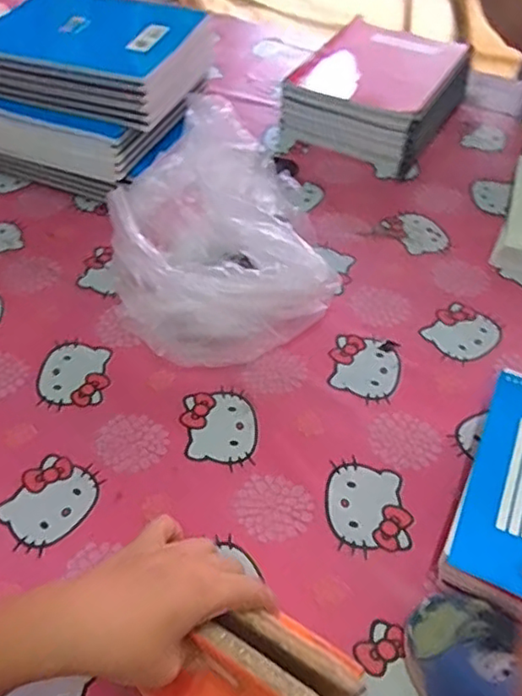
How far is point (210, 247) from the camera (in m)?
0.60
